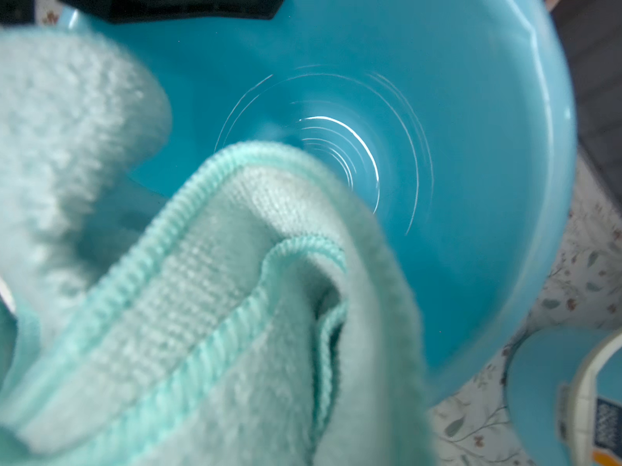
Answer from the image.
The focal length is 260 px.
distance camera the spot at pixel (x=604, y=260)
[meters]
0.428
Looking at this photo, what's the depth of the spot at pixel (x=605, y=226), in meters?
0.439
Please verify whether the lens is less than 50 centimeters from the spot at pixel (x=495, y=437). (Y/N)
Y
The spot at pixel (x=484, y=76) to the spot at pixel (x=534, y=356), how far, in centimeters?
37.6
